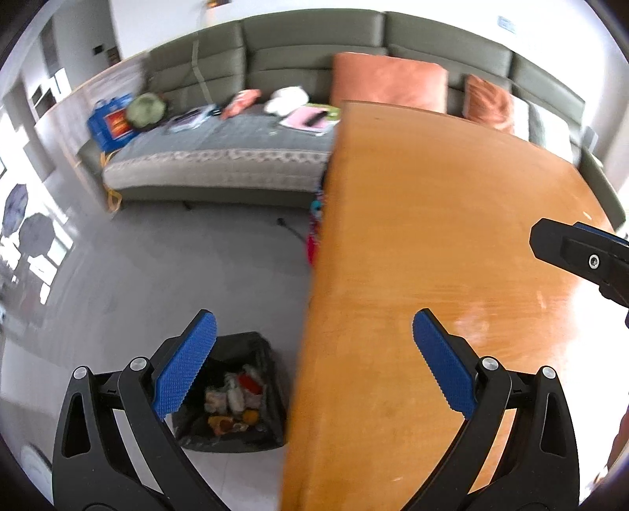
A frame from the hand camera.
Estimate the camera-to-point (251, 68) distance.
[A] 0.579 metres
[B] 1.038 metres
B

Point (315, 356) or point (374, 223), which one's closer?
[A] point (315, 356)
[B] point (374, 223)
A

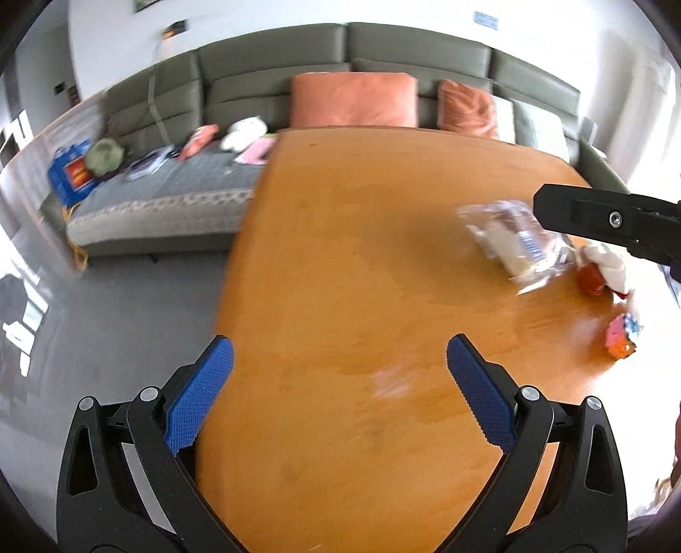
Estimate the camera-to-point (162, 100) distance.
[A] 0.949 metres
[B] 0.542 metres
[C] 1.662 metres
A

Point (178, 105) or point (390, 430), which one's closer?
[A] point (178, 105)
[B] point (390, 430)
B

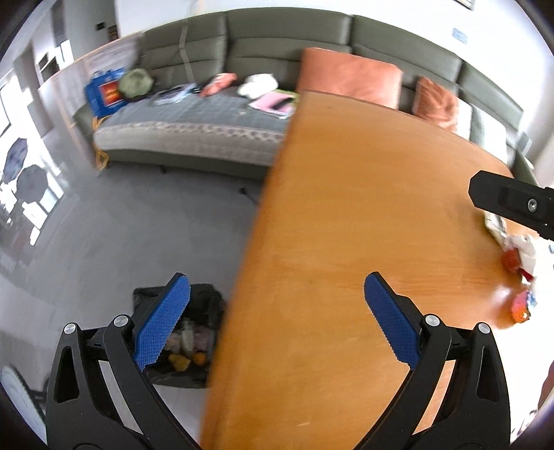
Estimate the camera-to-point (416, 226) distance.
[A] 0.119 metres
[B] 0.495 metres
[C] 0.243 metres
C

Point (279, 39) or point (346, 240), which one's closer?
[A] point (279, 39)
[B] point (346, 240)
B

